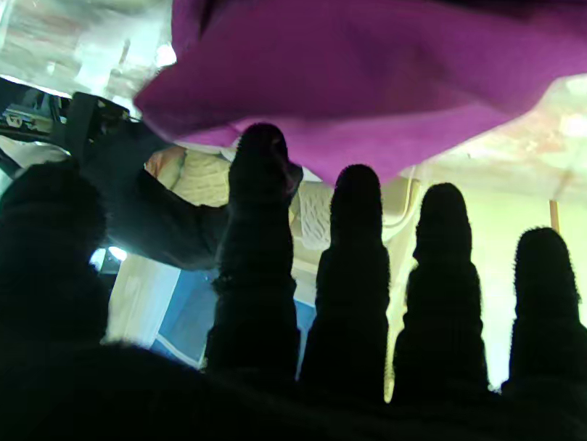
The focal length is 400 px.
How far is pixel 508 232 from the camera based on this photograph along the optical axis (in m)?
0.603

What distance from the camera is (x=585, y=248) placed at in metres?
0.518

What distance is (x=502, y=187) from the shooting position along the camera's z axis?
21.77 inches

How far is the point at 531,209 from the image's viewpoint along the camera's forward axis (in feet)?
1.897

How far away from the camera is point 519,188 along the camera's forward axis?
20.27 inches
